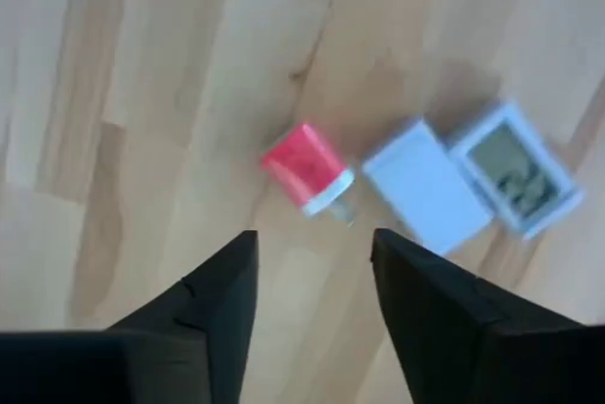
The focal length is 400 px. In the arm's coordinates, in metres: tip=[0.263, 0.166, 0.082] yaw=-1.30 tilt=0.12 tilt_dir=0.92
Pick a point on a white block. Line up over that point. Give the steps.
White block: at (427, 197)
Spot straight below the gripper: (321, 189)
Gap right in the picture ≈ 0.051 m
Gap up in the picture ≈ -0.009 m
Picture right, in the arm's axes = (cos(yaw), sin(yaw)) = (cos(-1.30), sin(-1.30)) = (0.267, -0.964)
Picture up, in the arm's axes = (-sin(yaw), cos(yaw)) = (0.964, 0.267)
Move = gap right · picture right + gap up · picture up = 0.051 · (0.267, -0.964) + (-0.009) · (0.964, 0.267) = (0.005, -0.052) m
Target = tip + move = (0.263, 0.166) + (0.005, -0.052) = (0.268, 0.114) m
Distance to move = √(0.005² + (-0.052)²) = 0.052 m
Lined up before moving (within 0.02 m)? 0.052 ≥ 0.02, so no
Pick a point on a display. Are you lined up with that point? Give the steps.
Display: at (516, 169)
Spot straight below the gripper: (321, 189)
Gap right in the picture ≈ 0.092 m
Gap up in the picture ≈ 0.006 m
Picture right, in the arm's axes = (cos(yaw), sin(yaw)) = (cos(-1.30), sin(-1.30)) = (0.267, -0.964)
Picture up, in the arm's axes = (-sin(yaw), cos(yaw)) = (0.964, 0.267)
Move = gap right · picture right + gap up · picture up = 0.092 · (0.267, -0.964) + 0.006 · (0.964, 0.267) = (0.030, -0.087) m
Target = tip + move = (0.263, 0.166) + (0.030, -0.087) = (0.293, 0.079) m
Distance to move = √(0.030² + (-0.087)²) = 0.092 m
Lined up (within 0.02 m)? 0.092 ≥ 0.02, so no
